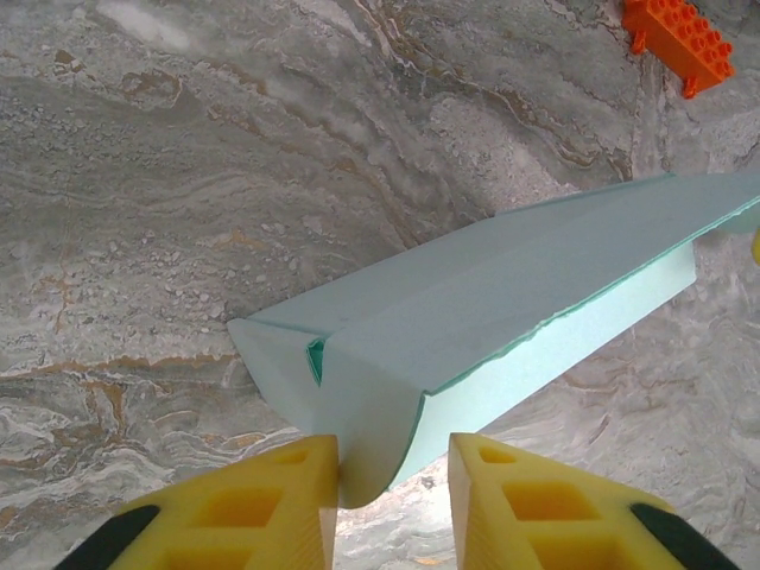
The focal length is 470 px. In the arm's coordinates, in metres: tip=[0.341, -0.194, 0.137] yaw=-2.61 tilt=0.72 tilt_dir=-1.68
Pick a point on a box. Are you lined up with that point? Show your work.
Box: pixel (499, 309)
Spot straight below the gripper: (392, 461)
Error right in the image ≈ 0.024 m
Error up in the image ≈ 0.030 m
Image right, in the arm's axes = (cos(yaw), sin(yaw)) = (cos(-2.61), sin(-2.61)) = (-0.862, -0.507)
Image up, in the arm's axes = (-sin(yaw), cos(yaw)) = (0.507, -0.862)
Move = error right * image right + error up * image up = 0.024 * (-0.862, -0.507) + 0.030 * (0.507, -0.862) = (-0.005, -0.038) m
New position = tip + move = (0.341, -0.194) + (-0.005, -0.038) = (0.336, -0.232) m
Length of the move = sqrt((-0.005)^2 + (-0.038)^2) = 0.038 m
Lined up (within 0.02 m)? 0.038 >= 0.02, so no
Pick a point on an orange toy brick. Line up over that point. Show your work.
Orange toy brick: pixel (683, 43)
Spot straight below the gripper: (392, 461)
Error right in the image ≈ 0.285 m
Error up in the image ≈ 0.233 m
Image right, in the arm's axes = (cos(yaw), sin(yaw)) = (cos(-2.61), sin(-2.61)) = (-0.862, -0.507)
Image up, in the arm's axes = (-sin(yaw), cos(yaw)) = (0.507, -0.862)
Move = error right * image right + error up * image up = 0.285 * (-0.862, -0.507) + 0.233 * (0.507, -0.862) = (-0.128, -0.345) m
New position = tip + move = (0.341, -0.194) + (-0.128, -0.345) = (0.213, -0.539) m
Length of the move = sqrt((-0.128)^2 + (-0.345)^2) = 0.368 m
Lined up before moving (within 0.02 m)? 0.368 >= 0.02, so no
